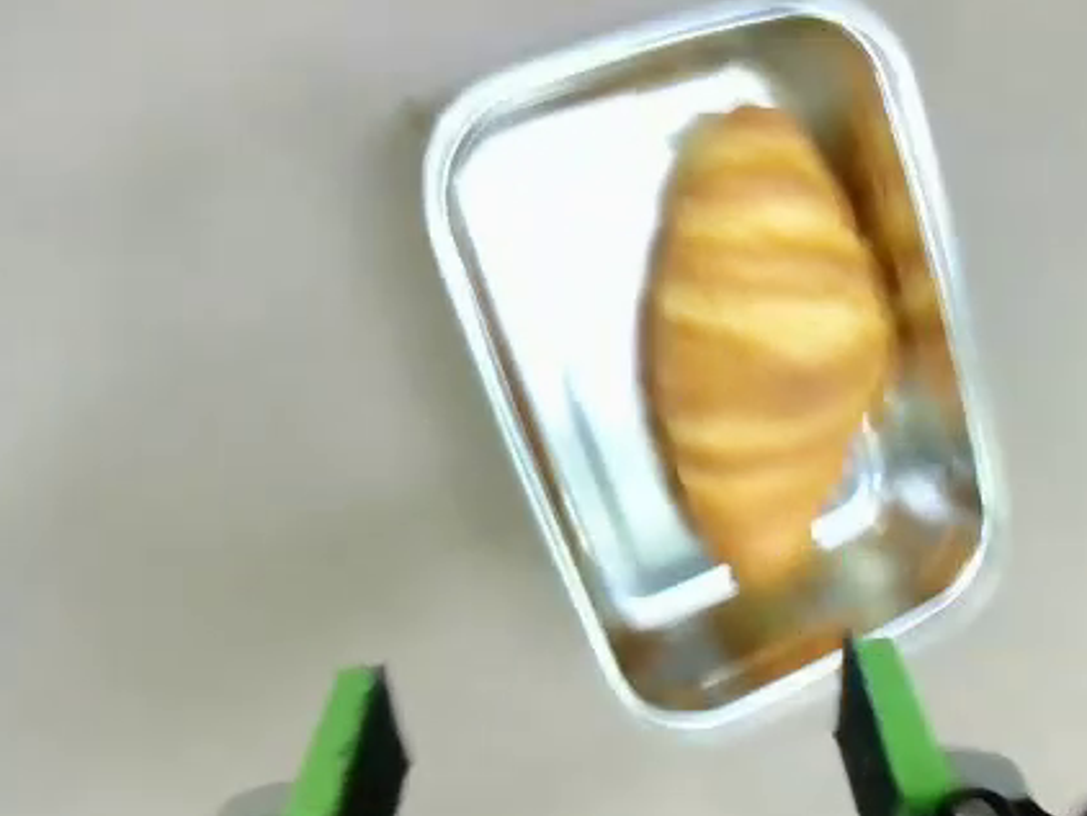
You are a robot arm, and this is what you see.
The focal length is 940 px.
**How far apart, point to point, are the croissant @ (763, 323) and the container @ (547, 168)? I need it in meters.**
About 0.08 m apart.

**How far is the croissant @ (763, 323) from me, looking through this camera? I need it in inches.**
Roughly 9 in.

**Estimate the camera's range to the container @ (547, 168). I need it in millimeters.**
Close to 261 mm.

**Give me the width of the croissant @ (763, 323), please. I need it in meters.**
Somewhere near 0.07 m.

